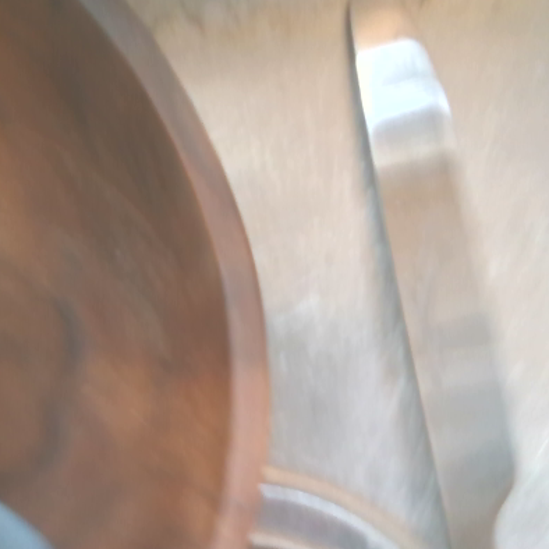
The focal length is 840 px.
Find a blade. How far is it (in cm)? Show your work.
Position in the image: (407, 120)
Opposite edges: (399, 285), (473, 271)
Size in pixels = √((473 − 399)² + (285 − 271)²) = 75 px
Real size ≈ 1.7 cm
Distance from the camera = focal length × real size / size in pixels = 840 × 1.7 / 75 = 19.0 cm
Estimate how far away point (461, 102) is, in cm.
19.1
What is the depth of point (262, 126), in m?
0.19
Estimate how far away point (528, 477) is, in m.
0.20
